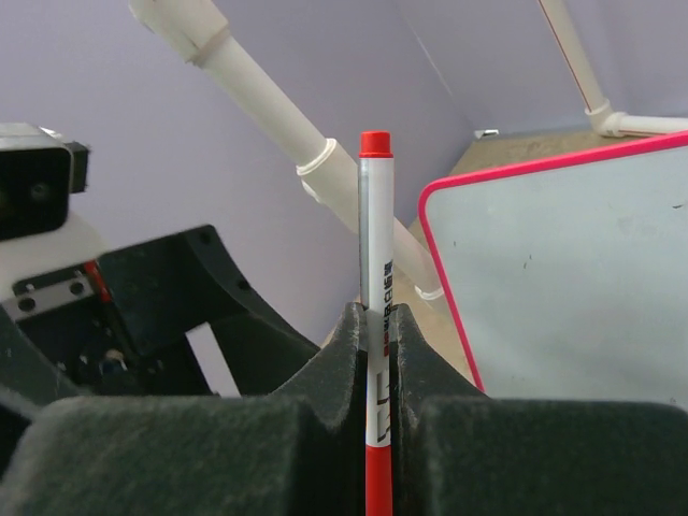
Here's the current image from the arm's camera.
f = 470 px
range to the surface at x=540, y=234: 27.1 cm
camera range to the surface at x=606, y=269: 24.9 cm
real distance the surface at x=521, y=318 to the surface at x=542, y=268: 4.6 cm
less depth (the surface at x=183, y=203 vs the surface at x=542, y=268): the surface at x=542, y=268
